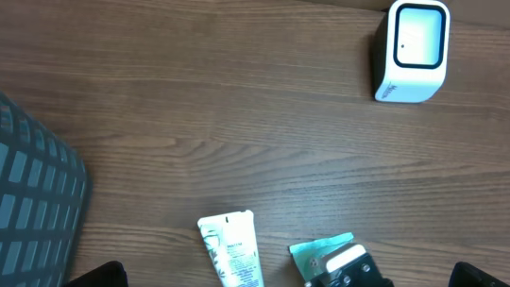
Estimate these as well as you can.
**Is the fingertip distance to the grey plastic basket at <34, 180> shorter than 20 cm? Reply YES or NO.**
NO

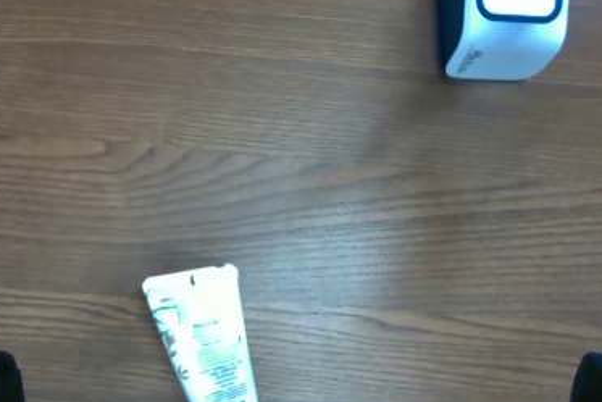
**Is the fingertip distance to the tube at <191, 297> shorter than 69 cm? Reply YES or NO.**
YES

